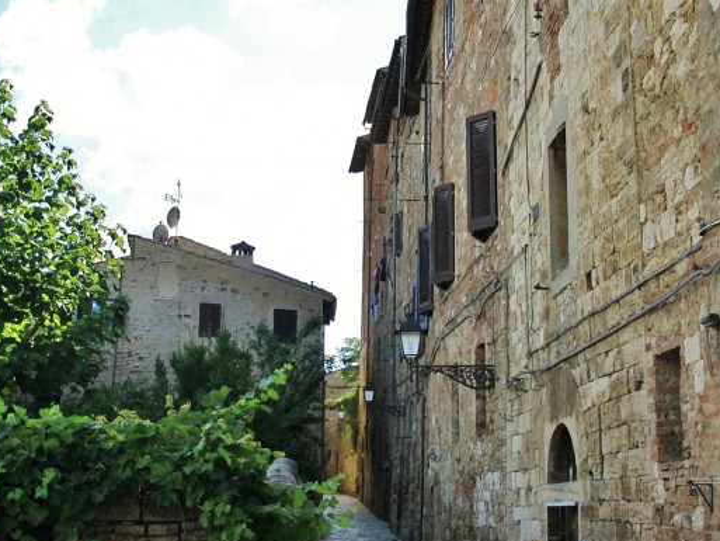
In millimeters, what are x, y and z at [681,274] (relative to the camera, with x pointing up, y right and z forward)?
(-28, 2114, 6870)

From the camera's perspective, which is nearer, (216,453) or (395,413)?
(216,453)

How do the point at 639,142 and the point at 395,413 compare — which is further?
the point at 395,413

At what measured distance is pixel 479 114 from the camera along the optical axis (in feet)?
43.5

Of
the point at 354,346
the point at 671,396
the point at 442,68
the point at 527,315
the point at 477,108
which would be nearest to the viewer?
the point at 671,396

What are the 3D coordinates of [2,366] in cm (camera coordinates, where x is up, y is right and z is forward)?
(-121, -456, 1378)

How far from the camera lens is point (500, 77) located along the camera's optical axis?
509 inches

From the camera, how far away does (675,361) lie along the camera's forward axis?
7146 mm

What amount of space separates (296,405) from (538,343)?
15026 mm

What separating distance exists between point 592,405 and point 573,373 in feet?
2.08

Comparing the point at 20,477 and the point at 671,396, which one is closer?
the point at 20,477

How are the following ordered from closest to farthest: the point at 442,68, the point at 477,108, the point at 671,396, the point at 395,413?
the point at 671,396, the point at 477,108, the point at 442,68, the point at 395,413

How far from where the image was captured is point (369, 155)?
108 ft

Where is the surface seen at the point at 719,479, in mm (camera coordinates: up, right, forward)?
(-1238, 2129, 6209)

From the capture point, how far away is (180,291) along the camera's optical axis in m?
31.2

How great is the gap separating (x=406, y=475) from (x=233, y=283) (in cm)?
1245

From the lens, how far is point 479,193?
13.0 metres

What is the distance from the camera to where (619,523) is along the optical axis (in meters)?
7.90

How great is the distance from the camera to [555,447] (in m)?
9.87

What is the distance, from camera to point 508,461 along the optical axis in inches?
450

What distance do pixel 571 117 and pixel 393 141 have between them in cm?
1632

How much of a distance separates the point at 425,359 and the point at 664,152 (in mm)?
11365

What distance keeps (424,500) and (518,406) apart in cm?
637
